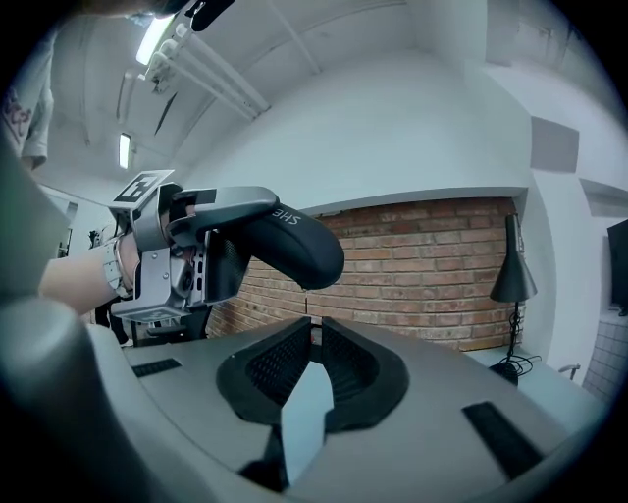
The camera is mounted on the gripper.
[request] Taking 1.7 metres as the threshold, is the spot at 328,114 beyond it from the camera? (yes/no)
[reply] no
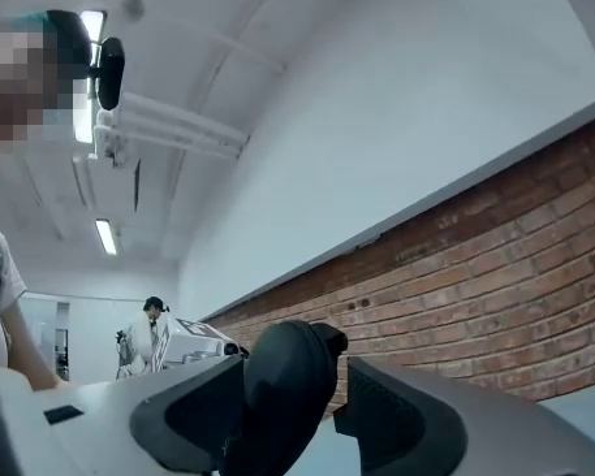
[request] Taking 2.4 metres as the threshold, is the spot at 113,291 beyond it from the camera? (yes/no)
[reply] yes
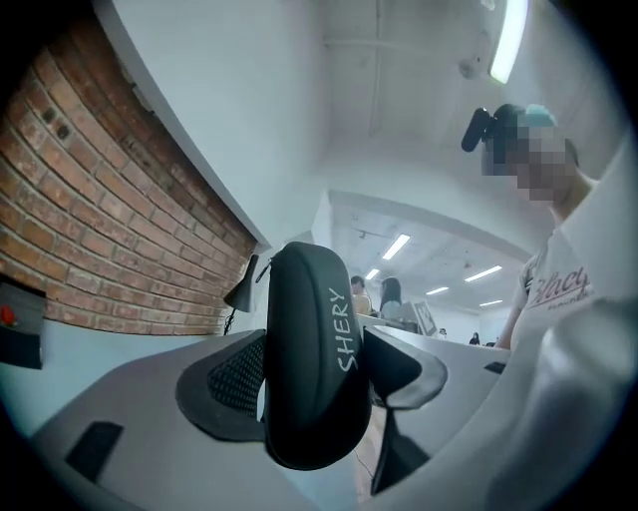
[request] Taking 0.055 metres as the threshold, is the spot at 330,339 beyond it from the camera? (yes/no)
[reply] yes
